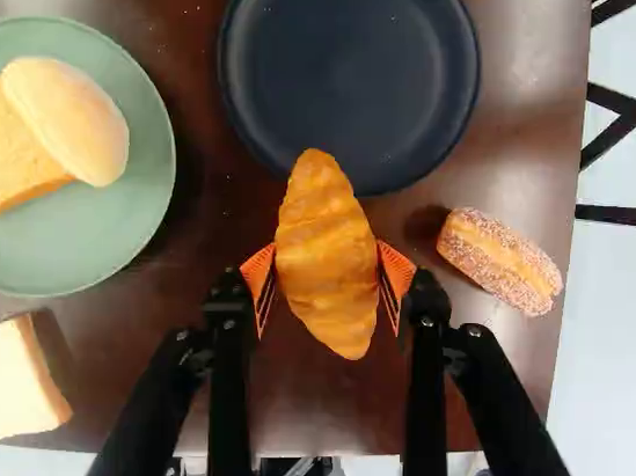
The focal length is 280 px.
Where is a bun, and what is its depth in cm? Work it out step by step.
Pixel: (66, 119)
Opposite edges: (39, 142), (101, 87)
Span in the image = √((101 − 39)² + (142 − 87)²) = 83 px
Real span ≈ 6.3 cm
Depth = focal length × real span / span in the image = 280 × 6.3 / 83 = 21.3 cm
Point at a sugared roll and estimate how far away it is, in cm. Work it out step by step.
Pixel: (502, 262)
Opposite edges: (443, 223), (555, 298)
Span in the image = √((555 − 443)² + (298 − 223)²) = 135 px
Real span ≈ 12.8 cm
Depth = focal length × real span / span in the image = 280 × 12.8 / 135 = 26.5 cm
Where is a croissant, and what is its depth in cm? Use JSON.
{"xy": [329, 257], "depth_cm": 15.8}
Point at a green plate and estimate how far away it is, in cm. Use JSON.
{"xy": [118, 233], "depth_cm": 26.6}
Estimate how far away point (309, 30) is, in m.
0.275
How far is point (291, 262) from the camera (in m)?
0.160
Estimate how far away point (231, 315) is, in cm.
12.3
